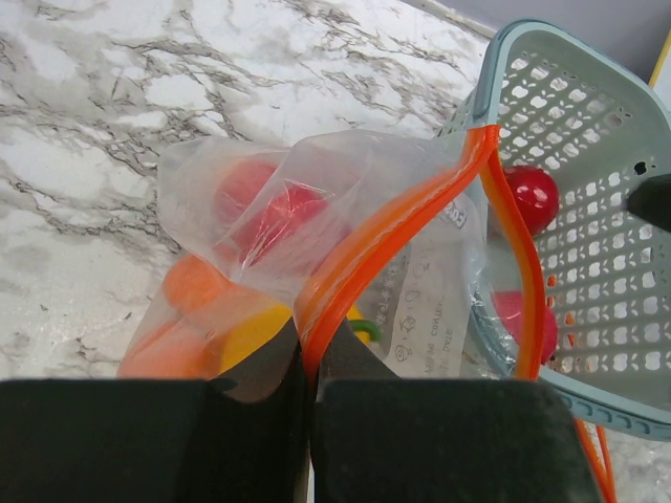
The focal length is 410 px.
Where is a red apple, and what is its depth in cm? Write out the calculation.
Location: (535, 189)
Edges: (524, 166), (549, 225)
Size in the image = √((549 − 524)² + (225 − 166)²) = 64 px
True size ≈ 6.5 cm
Depth = focal length × true size / size in the image = 410 × 6.5 / 64 = 41.6 cm
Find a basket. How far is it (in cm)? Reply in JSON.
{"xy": [577, 117], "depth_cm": 38.3}
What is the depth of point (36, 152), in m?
0.319
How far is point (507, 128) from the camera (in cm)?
40.7
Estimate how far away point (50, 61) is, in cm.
34.4
